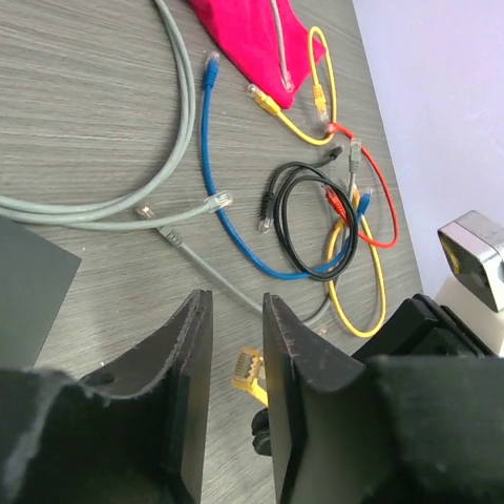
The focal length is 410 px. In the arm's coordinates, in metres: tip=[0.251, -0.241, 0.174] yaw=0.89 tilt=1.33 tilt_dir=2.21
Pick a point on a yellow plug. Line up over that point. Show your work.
Yellow plug: pixel (261, 99)
Going straight down, the gripper lands at: (54, 344)
Offset right in the picture ≈ 0.173 m
Offset up in the picture ≈ 0.276 m
Picture right, in the arm's axes = (cos(yaw), sin(yaw)) = (cos(0.89), sin(0.89)) = (0.629, 0.777)
Picture up, in the arm's axes = (-sin(yaw), cos(yaw)) = (-0.777, 0.629)
Move = offset right * picture right + offset up * picture up = 0.173 * (0.629, 0.777) + 0.276 * (-0.777, 0.629) = (-0.106, 0.308) m
Target = tip + move = (0.251, -0.241) + (-0.106, 0.308) = (0.145, 0.067) m
Distance to move = sqrt((-0.106)^2 + 0.308^2) = 0.326 m
Lined up already (within 0.02 m)? 0.326 >= 0.02, so no
